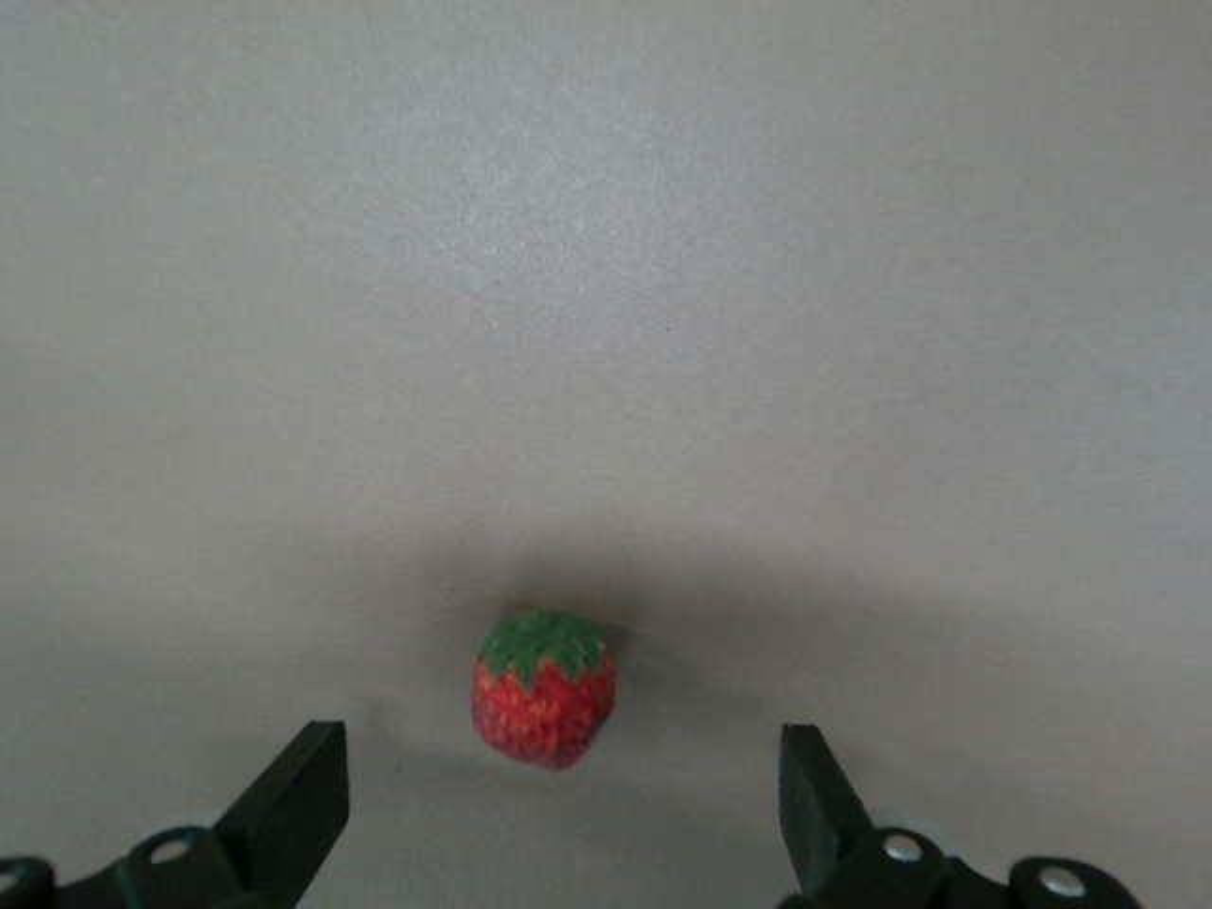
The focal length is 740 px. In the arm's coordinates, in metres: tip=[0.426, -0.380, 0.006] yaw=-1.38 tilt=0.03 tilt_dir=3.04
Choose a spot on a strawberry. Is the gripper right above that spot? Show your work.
Strawberry: pixel (544, 667)
Spot straight below the gripper: (565, 740)
Error right in the picture ~ -0.003 m
Error up in the picture ~ 0.021 m
Picture right, in the arm's axes = (cos(yaw), sin(yaw)) = (cos(-1.38), sin(-1.38)) = (0.190, -0.982)
Picture up, in the arm's axes = (-sin(yaw), cos(yaw)) = (0.982, 0.190)
Move = error right * picture right + error up * picture up = -0.003 * (0.190, -0.982) + 0.021 * (0.982, 0.190) = (0.020, 0.007) m
Goal = tip + move = (0.426, -0.380) + (0.020, 0.007) = (0.446, -0.373) m
Distance to move = sqrt(0.020**2 + 0.007**2) = 0.021 m
Lined up (within 0.02 m)? 0.021 >= 0.02, so no
